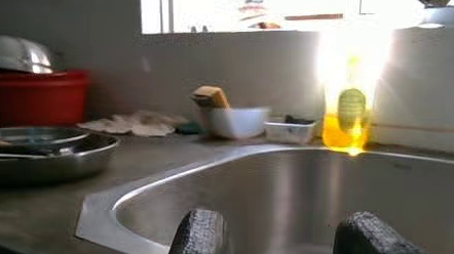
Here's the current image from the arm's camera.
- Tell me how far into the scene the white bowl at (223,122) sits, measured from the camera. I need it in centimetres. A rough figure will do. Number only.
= 70
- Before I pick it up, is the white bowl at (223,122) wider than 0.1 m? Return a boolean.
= False
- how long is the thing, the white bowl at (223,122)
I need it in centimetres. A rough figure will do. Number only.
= 11
